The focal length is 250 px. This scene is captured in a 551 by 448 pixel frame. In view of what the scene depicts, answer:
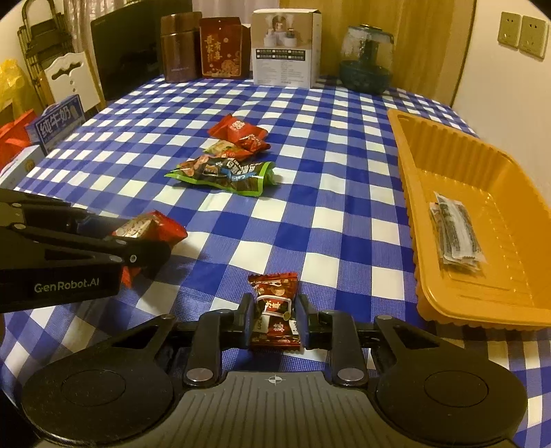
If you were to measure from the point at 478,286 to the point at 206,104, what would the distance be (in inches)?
19.59

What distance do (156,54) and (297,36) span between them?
21.34 inches

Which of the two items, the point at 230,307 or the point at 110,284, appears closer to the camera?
the point at 110,284

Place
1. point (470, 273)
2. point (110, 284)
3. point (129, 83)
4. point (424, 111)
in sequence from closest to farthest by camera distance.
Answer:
point (110, 284) → point (470, 273) → point (424, 111) → point (129, 83)

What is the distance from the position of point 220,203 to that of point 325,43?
0.560 meters

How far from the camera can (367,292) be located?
0.588 feet

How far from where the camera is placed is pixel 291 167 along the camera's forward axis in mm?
285

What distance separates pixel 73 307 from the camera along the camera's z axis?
16.2 cm

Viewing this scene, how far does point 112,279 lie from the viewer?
10.4 cm

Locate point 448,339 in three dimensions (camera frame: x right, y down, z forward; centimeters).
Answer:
(13.0, 7.5, 14.9)

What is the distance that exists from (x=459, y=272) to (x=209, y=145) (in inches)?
12.91

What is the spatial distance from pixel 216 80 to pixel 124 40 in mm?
509

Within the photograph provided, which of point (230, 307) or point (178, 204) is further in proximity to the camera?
point (178, 204)

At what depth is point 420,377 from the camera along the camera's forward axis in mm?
51

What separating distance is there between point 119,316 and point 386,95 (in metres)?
0.653

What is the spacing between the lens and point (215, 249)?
0.673 ft

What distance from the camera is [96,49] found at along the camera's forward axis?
613 mm

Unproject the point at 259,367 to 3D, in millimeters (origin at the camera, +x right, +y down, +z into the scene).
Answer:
(-8, 77, 142)

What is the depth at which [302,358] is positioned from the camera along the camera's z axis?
14.6 centimetres

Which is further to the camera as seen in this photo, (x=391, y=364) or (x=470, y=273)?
(x=470, y=273)

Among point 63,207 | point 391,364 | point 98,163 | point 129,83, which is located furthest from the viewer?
point 129,83

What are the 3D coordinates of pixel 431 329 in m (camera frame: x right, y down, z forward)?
(0.116, 0.067, 0.155)

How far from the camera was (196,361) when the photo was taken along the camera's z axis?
0.062 metres
